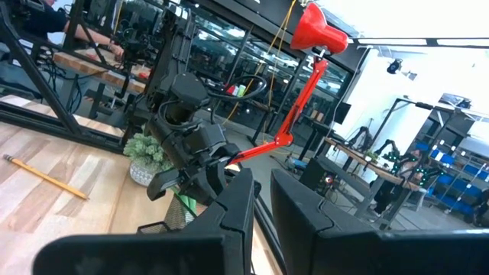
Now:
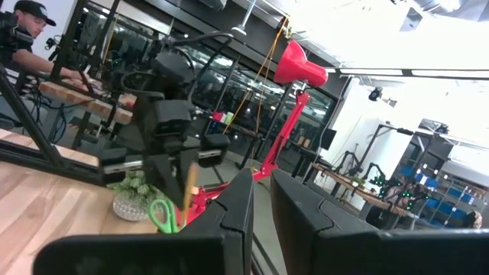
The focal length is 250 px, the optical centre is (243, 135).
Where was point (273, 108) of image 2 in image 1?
[286, 81]
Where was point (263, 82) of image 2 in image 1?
[276, 54]
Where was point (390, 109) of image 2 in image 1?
[409, 83]
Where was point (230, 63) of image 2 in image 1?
[242, 33]
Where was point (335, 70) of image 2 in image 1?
[352, 41]
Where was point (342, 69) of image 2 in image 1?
[361, 40]
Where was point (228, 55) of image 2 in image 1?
[241, 25]
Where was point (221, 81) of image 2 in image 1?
[234, 53]
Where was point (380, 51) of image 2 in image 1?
[403, 19]
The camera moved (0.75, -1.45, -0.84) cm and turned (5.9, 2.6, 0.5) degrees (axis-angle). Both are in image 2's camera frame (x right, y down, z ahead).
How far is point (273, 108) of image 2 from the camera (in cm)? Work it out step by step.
In image 1: (286, 81)
Lens distortion: small
With the camera's turn undone = (286, 81) rotated by (-5.9, -2.6, -0.5) degrees = (273, 107)
Parallax in y = 107 - 108 = -1 px, too small to triangulate
Estimated depth ≈ 503.5 cm
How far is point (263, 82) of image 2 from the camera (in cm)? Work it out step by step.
In image 1: (276, 54)
Lens distortion: small
With the camera's turn undone = (276, 54) rotated by (-5.9, -2.6, -0.5) degrees = (263, 82)
Parallax in x = 263 - 263 = 0 px, too small to triangulate
Estimated depth ≈ 493.2 cm
